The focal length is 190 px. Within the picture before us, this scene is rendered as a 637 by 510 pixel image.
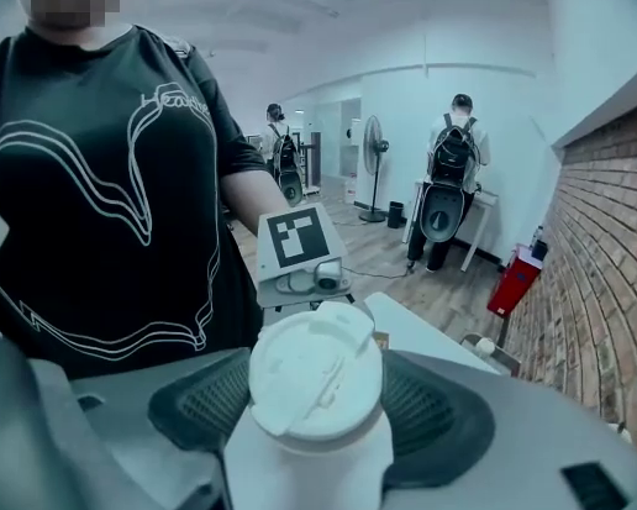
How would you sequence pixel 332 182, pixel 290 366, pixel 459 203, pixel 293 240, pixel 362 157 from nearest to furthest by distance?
pixel 290 366
pixel 293 240
pixel 459 203
pixel 362 157
pixel 332 182

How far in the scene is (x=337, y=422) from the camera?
0.219 ft

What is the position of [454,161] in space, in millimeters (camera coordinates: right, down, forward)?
(995, -682, 1100)

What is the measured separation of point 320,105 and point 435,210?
9.827 ft

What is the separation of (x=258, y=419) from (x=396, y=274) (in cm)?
174.0

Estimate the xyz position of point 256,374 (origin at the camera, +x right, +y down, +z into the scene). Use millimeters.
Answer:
(-36, 70, 95)

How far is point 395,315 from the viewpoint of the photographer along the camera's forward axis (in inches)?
13.46

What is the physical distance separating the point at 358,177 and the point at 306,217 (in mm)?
2987

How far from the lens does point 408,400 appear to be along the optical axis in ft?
0.21

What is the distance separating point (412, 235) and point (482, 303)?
88.2 centimetres

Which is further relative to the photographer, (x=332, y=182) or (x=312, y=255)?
(x=332, y=182)

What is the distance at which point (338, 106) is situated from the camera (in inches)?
105.69

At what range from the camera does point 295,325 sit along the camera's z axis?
10.3cm

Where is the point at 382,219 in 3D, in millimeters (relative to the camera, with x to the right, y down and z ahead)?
(912, -513, 2572)

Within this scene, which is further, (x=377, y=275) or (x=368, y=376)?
(x=377, y=275)

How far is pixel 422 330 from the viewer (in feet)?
1.01

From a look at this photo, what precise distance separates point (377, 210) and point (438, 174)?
154.4 cm

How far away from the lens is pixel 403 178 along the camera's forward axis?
7.439 feet

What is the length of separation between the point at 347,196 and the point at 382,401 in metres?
3.27

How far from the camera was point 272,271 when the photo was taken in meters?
0.15

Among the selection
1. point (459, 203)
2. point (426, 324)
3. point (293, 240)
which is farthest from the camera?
point (459, 203)

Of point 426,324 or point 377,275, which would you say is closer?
point 426,324

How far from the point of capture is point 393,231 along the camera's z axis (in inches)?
90.94
